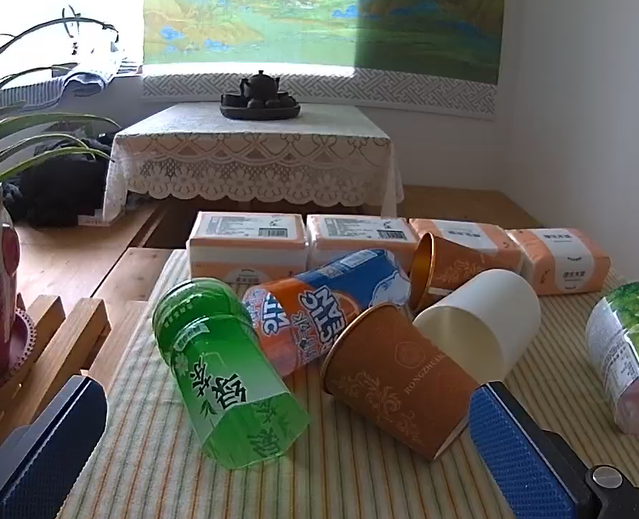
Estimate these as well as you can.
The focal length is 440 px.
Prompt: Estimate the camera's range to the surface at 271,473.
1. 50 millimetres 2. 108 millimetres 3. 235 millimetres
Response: 3

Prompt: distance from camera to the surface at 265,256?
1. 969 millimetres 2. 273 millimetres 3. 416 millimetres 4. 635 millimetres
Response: 3

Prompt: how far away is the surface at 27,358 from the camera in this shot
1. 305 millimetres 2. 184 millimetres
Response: 1

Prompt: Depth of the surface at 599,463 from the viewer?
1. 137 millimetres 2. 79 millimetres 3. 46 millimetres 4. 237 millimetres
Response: 4

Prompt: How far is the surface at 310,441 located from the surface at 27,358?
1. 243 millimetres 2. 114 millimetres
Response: 1

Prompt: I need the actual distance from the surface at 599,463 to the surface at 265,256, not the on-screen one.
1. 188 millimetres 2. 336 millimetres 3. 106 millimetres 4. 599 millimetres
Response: 2

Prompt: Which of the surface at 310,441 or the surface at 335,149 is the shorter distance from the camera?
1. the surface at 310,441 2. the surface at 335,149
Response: 1

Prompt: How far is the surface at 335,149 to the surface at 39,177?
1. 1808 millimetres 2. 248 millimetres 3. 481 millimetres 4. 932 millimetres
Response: 4

